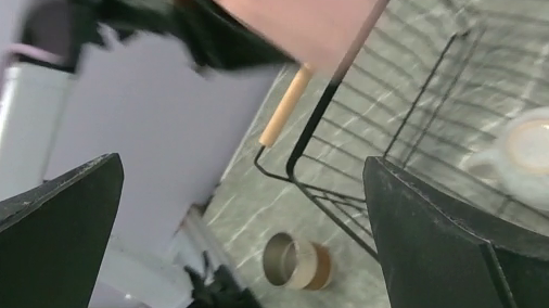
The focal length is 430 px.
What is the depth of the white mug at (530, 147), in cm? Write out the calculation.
Physical span ≈ 8.7 cm
Edge pixels: (530, 111), (530, 205)
Span in pixels = 205 − 111 = 94 px
Distance from the camera = focal length × physical span / span in pixels = 430 × 8.7 / 94 = 39.8 cm
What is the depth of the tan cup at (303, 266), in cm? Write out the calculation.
Physical span ≈ 10.5 cm
Edge pixels: (262, 253), (331, 276)
Span in pixels = √((331 − 262)² + (276 − 253)²) = 73 px
Distance from the camera = focal length × physical span / span in pixels = 430 × 10.5 / 73 = 61.8 cm
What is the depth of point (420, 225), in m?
0.097
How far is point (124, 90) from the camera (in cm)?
81.2
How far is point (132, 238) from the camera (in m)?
0.932
